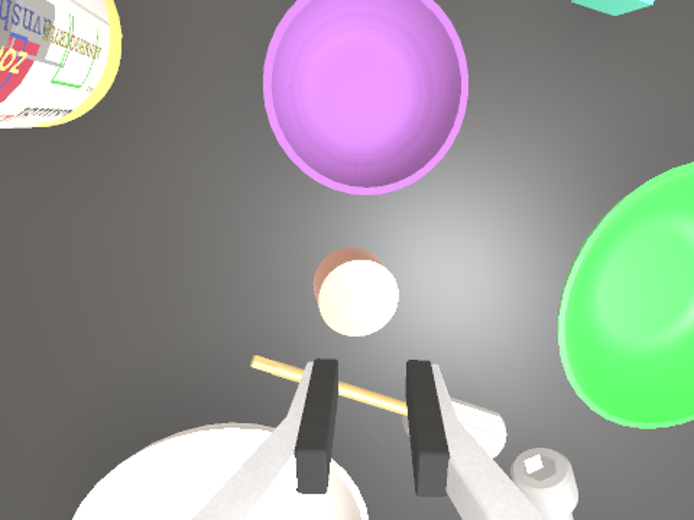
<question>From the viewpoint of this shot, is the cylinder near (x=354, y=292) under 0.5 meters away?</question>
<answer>yes</answer>
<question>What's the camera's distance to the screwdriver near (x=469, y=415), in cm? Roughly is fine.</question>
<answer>23</answer>
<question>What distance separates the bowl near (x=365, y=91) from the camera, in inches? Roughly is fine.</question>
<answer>8</answer>
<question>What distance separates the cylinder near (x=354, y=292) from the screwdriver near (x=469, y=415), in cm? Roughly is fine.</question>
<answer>9</answer>
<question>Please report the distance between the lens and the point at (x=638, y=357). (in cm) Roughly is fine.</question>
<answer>25</answer>
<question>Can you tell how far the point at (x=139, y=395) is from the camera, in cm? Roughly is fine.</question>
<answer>22</answer>
